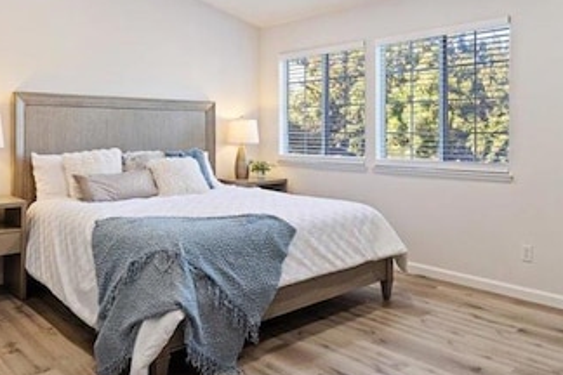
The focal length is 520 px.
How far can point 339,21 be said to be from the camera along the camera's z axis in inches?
193

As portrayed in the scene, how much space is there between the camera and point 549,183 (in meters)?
3.71

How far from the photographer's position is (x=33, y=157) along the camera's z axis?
158 inches

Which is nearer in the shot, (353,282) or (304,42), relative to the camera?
(353,282)

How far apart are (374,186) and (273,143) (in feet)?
4.56

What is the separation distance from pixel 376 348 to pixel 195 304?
1.11m

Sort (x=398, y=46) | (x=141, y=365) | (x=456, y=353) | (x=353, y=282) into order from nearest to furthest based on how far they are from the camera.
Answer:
(x=141, y=365) < (x=456, y=353) < (x=353, y=282) < (x=398, y=46)

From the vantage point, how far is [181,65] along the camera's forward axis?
5.05 metres

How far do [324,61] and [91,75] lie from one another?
222 centimetres

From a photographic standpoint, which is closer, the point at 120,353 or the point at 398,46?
the point at 120,353

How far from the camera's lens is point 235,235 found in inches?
115

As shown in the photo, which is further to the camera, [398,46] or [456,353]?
[398,46]

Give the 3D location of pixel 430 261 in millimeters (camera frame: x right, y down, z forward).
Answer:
(1212, 583, 4454)

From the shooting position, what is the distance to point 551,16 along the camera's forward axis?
3586mm

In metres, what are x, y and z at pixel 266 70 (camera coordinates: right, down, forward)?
(-0.17, -1.32, 5.70)

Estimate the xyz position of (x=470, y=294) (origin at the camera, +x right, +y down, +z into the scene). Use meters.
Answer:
(1.39, 0.77, 4.05)

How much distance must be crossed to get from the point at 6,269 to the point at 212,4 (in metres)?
3.11

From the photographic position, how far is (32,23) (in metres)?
4.00

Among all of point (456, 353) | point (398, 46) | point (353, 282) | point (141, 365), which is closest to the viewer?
point (141, 365)

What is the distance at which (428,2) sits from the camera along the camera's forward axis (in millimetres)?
4226

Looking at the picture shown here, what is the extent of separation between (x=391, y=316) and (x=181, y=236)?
5.28 feet

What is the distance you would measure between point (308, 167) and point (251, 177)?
23.8 inches

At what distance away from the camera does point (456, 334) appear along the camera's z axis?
3.29 m
